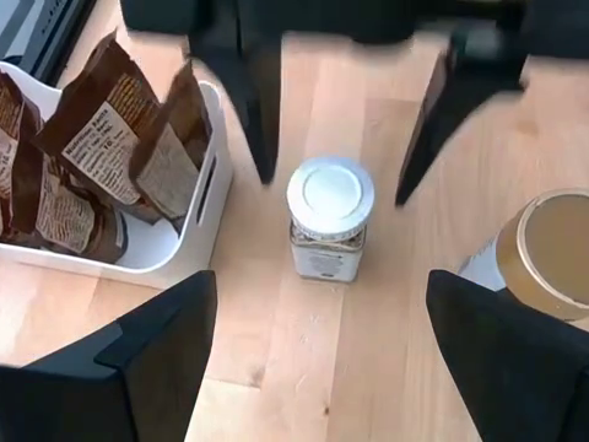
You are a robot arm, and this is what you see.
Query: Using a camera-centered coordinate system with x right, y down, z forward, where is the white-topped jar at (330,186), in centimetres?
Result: (2.4, -2.0, 20.2)
